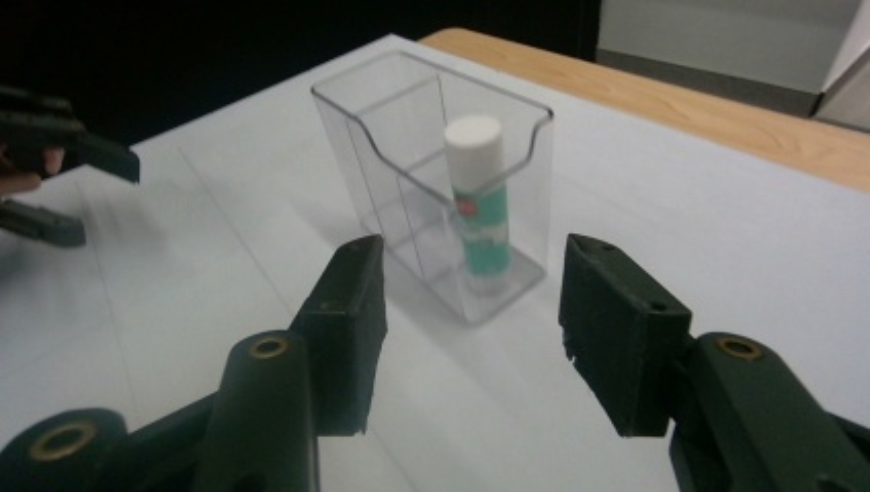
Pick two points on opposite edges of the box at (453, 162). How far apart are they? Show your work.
Real size ≈ 14.9 cm
Edge pixels: (414, 56), (507, 304)
Size in the image = sqrt((507 - 414)^2 + (304 - 56)^2) = 265 px
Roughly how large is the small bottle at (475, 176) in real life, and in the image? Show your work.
Real size ≈ 9.0 cm
Edge pixels: (471, 115), (485, 291)
Size in the image = sqrt((485 - 471)^2 + (291 - 115)^2) = 177 px
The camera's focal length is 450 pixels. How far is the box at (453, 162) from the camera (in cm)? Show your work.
Depth = focal length * real size / size in the image = 450 * 14.9 / 265 = 25.3 cm
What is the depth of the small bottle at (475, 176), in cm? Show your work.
Depth = focal length * real size / size in the image = 450 * 9.0 / 177 = 22.9 cm
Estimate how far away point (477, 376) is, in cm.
21.7
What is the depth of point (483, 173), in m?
0.218
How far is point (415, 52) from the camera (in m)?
0.525
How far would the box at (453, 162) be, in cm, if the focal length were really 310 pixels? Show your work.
Depth = focal length * real size / size in the image = 310 * 14.9 / 265 = 17.4 cm
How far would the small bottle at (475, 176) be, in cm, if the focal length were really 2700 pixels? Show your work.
Depth = focal length * real size / size in the image = 2700 * 9.0 / 177 = 137.3 cm
